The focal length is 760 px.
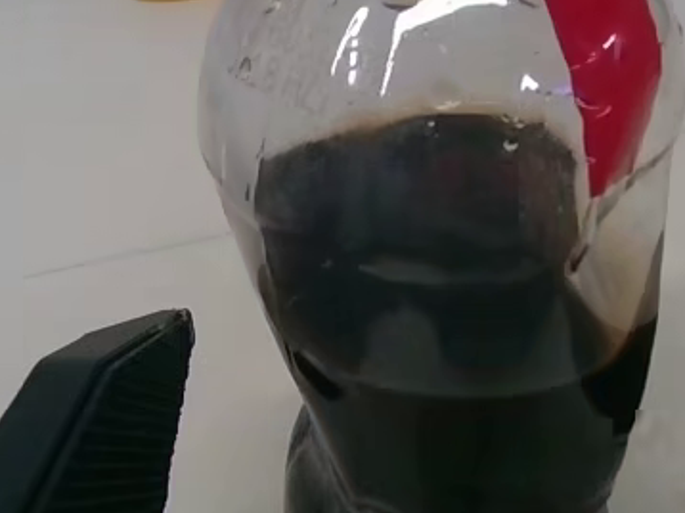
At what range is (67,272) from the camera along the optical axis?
26.4cm

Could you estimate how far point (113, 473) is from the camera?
75 millimetres

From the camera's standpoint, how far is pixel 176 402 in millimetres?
95

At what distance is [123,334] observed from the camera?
8.9 cm

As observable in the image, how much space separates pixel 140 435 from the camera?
0.083 metres

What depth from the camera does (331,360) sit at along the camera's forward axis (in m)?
0.085

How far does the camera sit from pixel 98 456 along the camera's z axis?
7.2 cm
